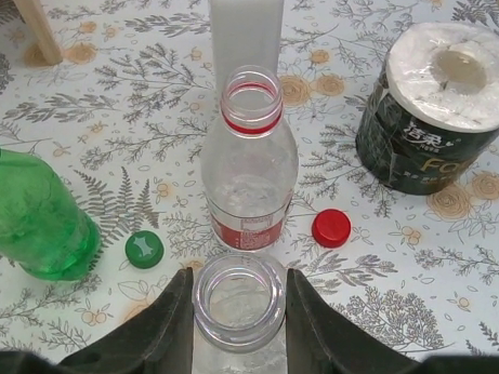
Would the slim bottle at (14,205) remain out ahead of the end effector after it moves 14 centimetres forward? Reply YES or NO.
NO.
The slim bottle at (14,205), left or right of the fingertips, and how much? Use a full sentence.
To be in line with the slim bottle at (14,205), the fingertips should slide 13.0 centimetres left.
